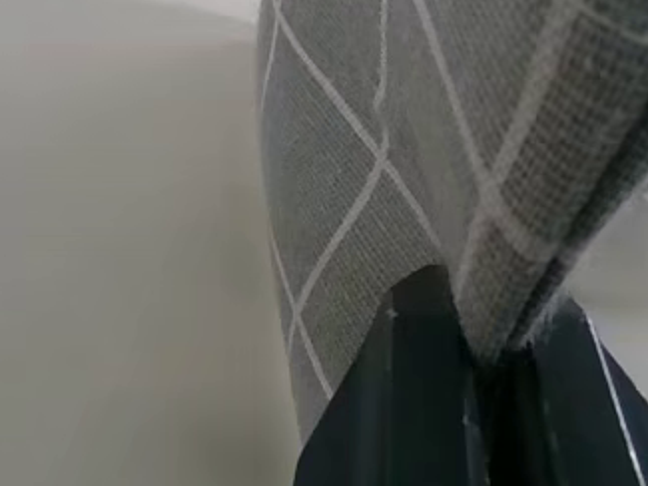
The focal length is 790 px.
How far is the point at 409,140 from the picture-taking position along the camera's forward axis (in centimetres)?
9.3

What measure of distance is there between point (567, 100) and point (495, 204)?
11mm

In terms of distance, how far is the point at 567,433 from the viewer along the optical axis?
0.06 metres

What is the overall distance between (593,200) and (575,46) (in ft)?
0.04

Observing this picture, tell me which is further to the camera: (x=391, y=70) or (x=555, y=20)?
(x=391, y=70)

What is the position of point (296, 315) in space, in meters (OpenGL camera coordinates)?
(-0.005, -0.012, -0.133)

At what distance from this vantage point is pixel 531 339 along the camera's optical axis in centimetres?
6.9

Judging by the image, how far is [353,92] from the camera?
0.371ft

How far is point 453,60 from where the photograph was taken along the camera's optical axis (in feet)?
0.24

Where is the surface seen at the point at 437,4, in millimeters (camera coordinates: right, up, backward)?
(11, 24, -77)

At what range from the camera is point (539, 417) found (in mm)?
62

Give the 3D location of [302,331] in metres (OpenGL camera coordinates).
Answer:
(-0.003, -0.014, -0.130)

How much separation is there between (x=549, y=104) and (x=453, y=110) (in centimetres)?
1.4

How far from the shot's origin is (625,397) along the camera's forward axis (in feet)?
0.21

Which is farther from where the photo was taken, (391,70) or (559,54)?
(391,70)

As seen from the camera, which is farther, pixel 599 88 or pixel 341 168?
pixel 341 168

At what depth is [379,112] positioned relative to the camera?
103 millimetres

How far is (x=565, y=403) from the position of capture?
0.06m

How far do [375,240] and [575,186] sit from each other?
0.05 meters
